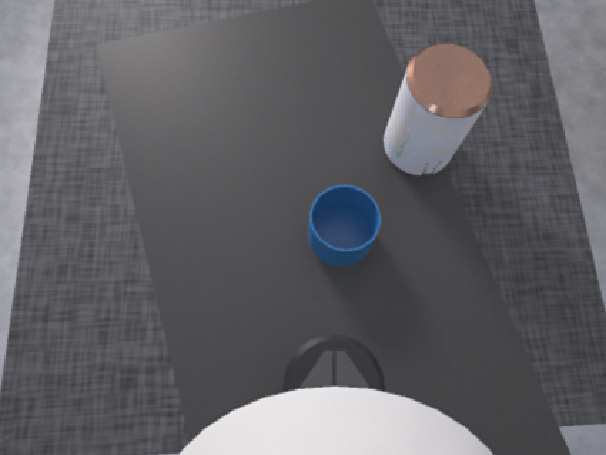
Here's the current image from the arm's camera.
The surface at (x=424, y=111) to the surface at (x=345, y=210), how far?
About 12.2 centimetres
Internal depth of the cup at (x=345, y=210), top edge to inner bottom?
About 4.3 centimetres
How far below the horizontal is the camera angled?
About 69 degrees
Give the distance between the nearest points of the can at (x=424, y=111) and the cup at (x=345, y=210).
About 6.4 centimetres
